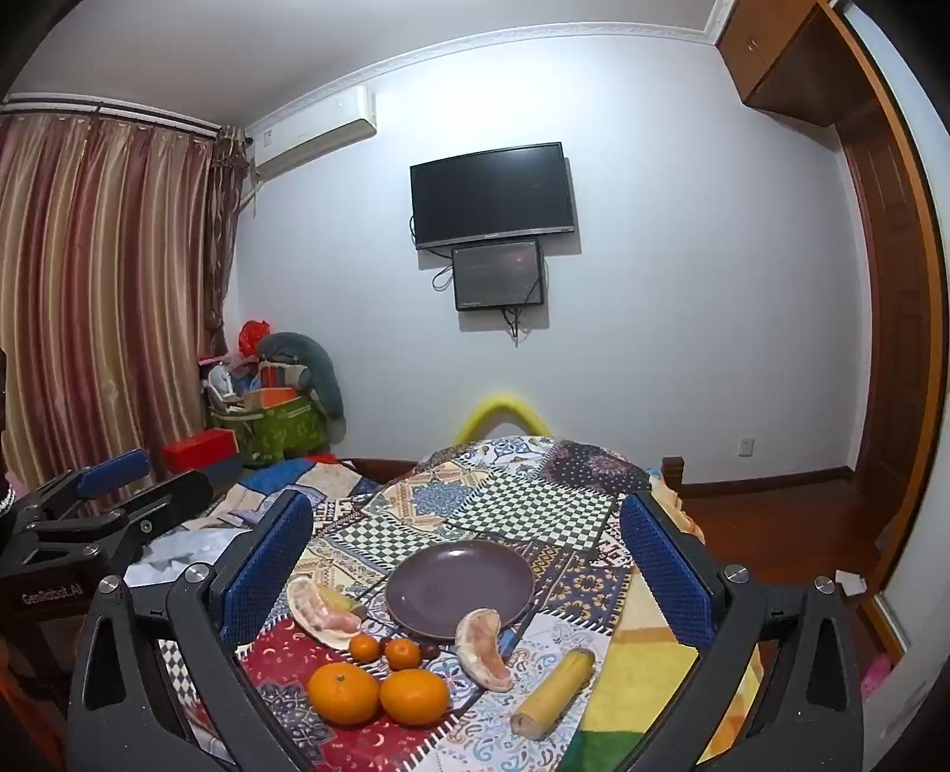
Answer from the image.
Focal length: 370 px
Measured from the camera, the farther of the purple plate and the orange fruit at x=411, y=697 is the purple plate.
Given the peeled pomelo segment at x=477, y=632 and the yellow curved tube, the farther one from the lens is the yellow curved tube.
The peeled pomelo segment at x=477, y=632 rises 4.4 cm from the bed.
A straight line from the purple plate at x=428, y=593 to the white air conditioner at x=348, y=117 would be 209.8 cm long.
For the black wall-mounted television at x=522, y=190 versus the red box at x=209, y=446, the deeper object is the black wall-mounted television.
